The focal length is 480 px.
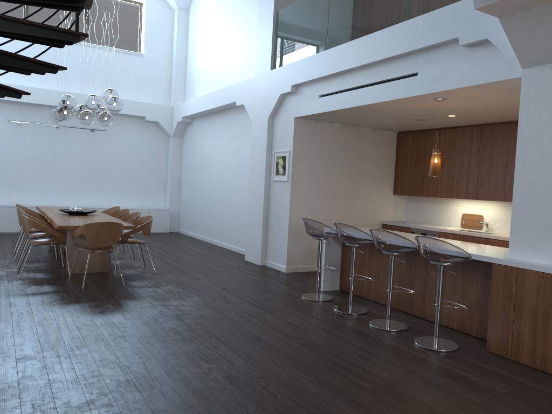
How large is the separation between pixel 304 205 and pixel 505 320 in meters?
4.11

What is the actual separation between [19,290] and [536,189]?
5.58 m

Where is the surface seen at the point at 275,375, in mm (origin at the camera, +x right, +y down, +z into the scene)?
(-6, 1242, 3514)

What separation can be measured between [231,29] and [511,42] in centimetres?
728

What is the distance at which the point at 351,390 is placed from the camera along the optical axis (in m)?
3.33

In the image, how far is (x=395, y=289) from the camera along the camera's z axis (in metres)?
5.70

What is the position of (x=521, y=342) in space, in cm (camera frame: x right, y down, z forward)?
(207, 114, 404)

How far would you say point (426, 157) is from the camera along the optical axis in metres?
8.15

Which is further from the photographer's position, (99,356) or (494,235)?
(494,235)

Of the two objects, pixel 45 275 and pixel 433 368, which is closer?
pixel 433 368

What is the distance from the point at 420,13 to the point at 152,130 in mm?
8838

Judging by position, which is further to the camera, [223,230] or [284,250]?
[223,230]

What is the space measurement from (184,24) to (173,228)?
5426 mm

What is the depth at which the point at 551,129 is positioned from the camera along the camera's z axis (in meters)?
3.98

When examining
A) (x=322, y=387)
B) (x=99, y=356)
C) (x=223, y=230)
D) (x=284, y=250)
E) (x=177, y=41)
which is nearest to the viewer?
(x=322, y=387)

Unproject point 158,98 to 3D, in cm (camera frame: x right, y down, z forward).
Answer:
(-313, -289, 1272)

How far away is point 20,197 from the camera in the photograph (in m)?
11.2

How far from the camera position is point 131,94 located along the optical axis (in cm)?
1236

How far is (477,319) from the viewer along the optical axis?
186 inches

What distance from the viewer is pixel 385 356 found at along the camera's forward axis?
407 cm

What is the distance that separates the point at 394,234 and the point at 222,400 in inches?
96.2

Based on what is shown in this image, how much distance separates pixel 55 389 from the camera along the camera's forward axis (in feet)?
10.2

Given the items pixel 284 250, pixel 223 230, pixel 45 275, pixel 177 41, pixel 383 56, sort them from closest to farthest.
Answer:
pixel 383 56, pixel 45 275, pixel 284 250, pixel 223 230, pixel 177 41
